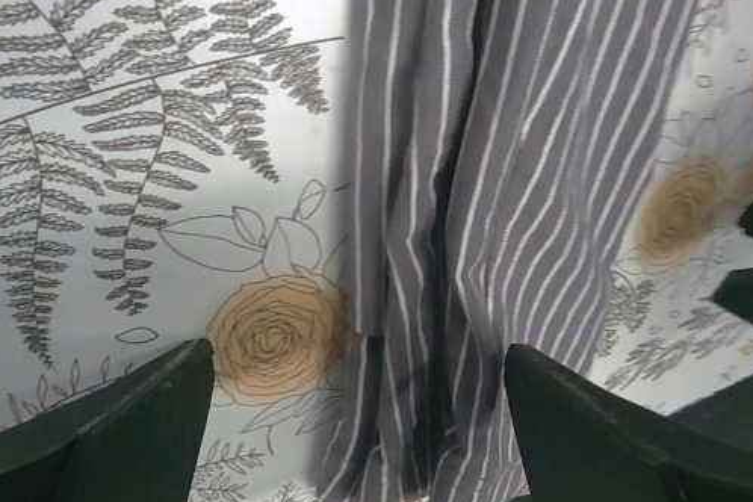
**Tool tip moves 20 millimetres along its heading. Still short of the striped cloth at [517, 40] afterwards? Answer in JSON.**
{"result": true}

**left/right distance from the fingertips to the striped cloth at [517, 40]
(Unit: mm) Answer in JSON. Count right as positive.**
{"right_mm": 34}

